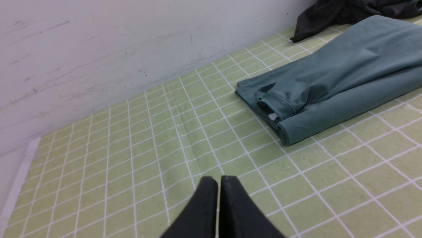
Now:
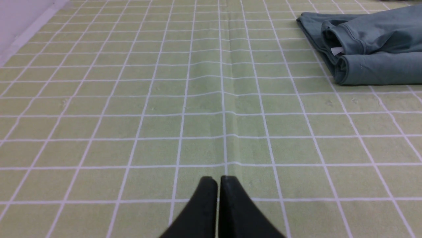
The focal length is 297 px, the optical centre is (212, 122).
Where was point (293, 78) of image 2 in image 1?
[249, 153]
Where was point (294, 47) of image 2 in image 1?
[241, 120]
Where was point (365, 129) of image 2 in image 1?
[320, 182]
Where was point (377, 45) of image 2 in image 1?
[303, 102]
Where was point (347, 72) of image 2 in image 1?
[287, 136]
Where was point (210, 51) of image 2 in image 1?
[174, 153]
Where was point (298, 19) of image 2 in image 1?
[236, 92]
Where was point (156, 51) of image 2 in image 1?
[129, 172]
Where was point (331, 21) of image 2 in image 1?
[261, 89]
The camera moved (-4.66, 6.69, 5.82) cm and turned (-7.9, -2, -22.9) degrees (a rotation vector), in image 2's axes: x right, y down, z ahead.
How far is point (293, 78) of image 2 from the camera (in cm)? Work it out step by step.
In image 1: (249, 153)
Lens distortion: small
With the camera's turn undone = (249, 153) rotated by (7.9, 2, 22.9) degrees = (252, 127)
Shift in y = 127 − 78 = 49 px
Pixels from centre = 127 − 122 = 5 px
Depth = (focal length × move down − pixels from centre × move ahead) / shift = (297 × 6.69 − 5 × 5.82) / 49 = (1986.93 − 29.1) / 49 = 1957.83 / 49 = 40.0 cm
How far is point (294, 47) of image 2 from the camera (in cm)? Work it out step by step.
In image 1: (241, 120)
Lens distortion: small
With the camera's turn undone = (241, 120) rotated by (7.9, 2, 22.9) degrees = (258, 93)
Shift in y = 93 − 47 = 46 px
Pixels from centre = 93 − 122 = -29 px
Depth = (focal length × move down − pixels from centre × move ahead) / shift = (297 × 6.69 − (-29) × 5.82) / 46 = (1986.93 − (-168.78)) / 46 = 2155.71 / 46 = 46.9 cm
